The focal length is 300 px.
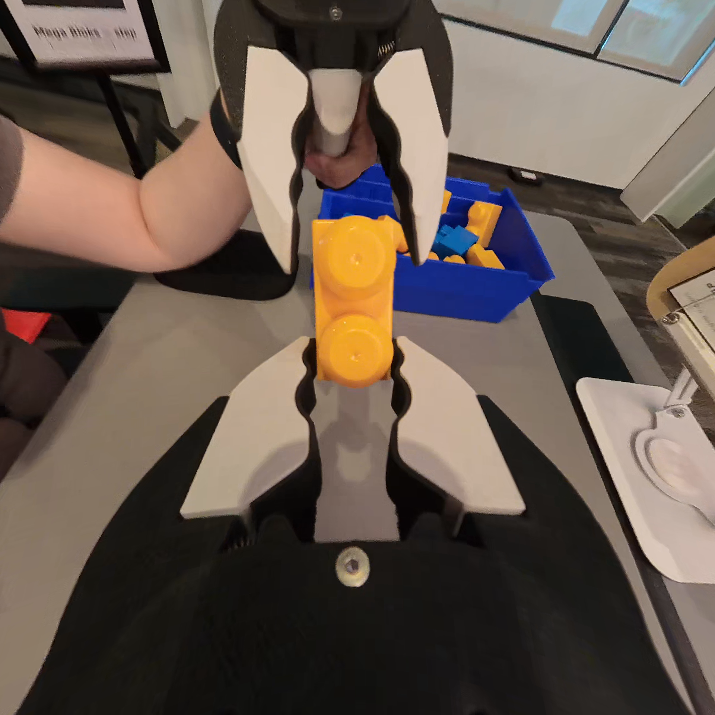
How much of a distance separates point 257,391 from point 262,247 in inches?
15.40

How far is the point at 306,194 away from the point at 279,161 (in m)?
0.491

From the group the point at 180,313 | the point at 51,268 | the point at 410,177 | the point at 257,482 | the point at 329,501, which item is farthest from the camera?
the point at 51,268

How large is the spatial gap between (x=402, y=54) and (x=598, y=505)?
42.1 centimetres

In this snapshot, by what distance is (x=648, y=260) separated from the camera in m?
2.182

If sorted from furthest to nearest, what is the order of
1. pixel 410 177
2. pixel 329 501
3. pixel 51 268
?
pixel 51 268 → pixel 329 501 → pixel 410 177

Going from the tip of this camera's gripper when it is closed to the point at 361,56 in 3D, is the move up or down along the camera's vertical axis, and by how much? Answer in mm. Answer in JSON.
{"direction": "up", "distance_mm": 133}

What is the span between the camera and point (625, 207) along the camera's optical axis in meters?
2.667

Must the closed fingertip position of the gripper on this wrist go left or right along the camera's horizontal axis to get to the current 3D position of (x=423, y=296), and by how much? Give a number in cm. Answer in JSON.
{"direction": "right", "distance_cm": 9.0}

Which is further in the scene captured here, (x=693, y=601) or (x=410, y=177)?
(x=693, y=601)

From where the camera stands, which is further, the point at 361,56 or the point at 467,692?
the point at 361,56

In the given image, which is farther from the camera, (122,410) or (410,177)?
(122,410)

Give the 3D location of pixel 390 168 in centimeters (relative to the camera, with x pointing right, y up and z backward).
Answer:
(1.6, 9.2, -14.6)

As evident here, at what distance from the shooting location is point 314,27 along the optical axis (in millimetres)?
128

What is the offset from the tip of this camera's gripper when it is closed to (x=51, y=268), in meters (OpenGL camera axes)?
(-0.509, 0.142, -0.356)

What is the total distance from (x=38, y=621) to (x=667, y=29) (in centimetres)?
368.7

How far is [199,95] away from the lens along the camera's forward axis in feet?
6.777

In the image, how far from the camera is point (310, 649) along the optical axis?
0.136 ft

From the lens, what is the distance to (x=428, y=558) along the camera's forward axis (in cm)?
5.1

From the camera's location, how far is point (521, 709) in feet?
0.121

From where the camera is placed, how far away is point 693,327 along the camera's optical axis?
0.280 meters

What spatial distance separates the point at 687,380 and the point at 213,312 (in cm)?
55.9

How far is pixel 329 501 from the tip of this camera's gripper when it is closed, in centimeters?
19.7

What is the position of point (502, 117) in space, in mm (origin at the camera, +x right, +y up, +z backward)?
(1127, 1865, -2331)

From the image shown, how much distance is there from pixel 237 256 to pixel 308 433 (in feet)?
1.298

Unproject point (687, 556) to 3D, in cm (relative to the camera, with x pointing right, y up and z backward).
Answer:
(33.3, -20.0, -30.3)

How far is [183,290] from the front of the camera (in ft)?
1.279
